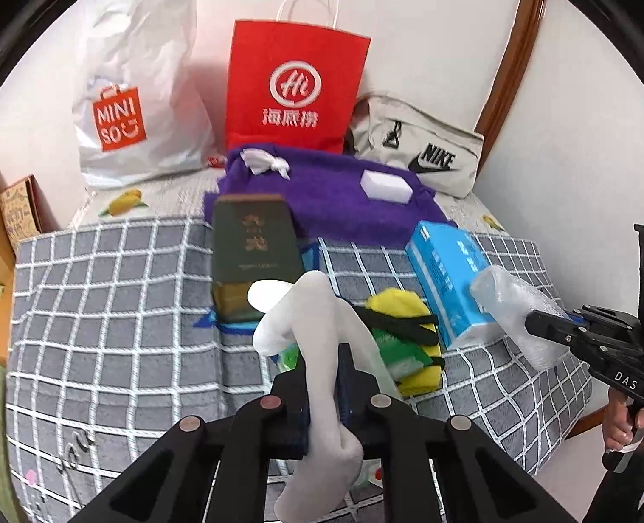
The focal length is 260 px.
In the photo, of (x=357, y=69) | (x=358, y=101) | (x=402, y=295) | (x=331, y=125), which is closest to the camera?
(x=402, y=295)

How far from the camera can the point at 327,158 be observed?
461 mm

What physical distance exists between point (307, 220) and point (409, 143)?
0.318 meters

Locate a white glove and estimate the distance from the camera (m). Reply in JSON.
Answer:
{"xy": [314, 324], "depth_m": 0.106}

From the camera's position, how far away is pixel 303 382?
85 mm

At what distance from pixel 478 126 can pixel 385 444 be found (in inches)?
35.27

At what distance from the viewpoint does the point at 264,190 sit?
37.9cm

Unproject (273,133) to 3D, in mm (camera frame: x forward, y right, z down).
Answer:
(432, -87, -235)

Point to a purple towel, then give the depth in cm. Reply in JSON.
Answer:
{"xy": [327, 198], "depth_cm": 40.0}

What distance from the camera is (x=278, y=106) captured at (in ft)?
1.288

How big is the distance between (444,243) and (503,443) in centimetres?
24.6

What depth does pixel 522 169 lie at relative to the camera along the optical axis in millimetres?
561

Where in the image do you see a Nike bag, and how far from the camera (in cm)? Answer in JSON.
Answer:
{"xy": [420, 146], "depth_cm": 47.5}

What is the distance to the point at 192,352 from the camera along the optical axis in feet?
0.645

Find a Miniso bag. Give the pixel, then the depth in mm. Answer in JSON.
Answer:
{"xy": [131, 113], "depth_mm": 245}

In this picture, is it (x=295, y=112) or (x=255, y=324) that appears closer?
(x=255, y=324)

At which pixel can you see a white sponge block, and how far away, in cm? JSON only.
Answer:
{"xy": [384, 185], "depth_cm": 41.7}

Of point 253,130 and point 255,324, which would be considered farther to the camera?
point 253,130

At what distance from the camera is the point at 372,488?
0.477 ft

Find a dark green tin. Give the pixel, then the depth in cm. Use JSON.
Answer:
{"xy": [251, 248], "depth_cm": 21.4}

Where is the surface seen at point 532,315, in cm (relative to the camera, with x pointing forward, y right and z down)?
(14.3, 15.5, 3.5)

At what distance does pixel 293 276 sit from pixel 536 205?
0.730 meters

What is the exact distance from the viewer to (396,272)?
327mm
